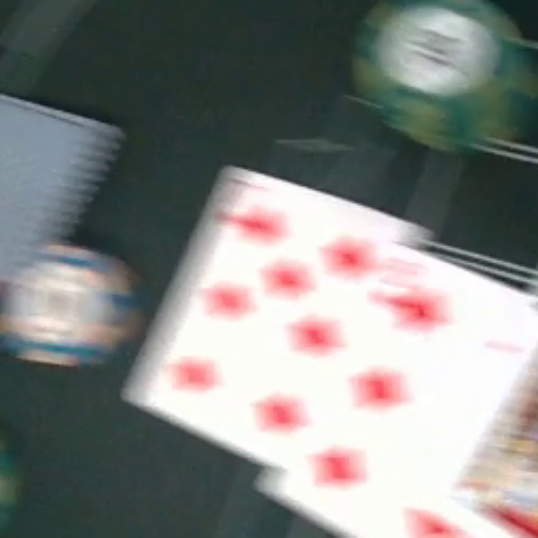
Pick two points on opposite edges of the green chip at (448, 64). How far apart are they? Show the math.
True span ≈ 4.4 cm
Edges: (412, 138), (481, 0)
Span in the image = √((481 − 412)² + (138 − 0)²) = 154 px
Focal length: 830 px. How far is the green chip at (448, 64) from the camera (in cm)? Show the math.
Distance = focal length × true span ÷ span in the image = 830 × 4.4 ÷ 154 = 23.7 cm
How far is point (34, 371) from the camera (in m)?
0.291
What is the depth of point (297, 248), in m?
0.263
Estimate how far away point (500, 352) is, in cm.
23.4
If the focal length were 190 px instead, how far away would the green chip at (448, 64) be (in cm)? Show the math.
Distance = focal length × true span ÷ span in the image = 190 × 4.4 ÷ 154 = 5.4 cm
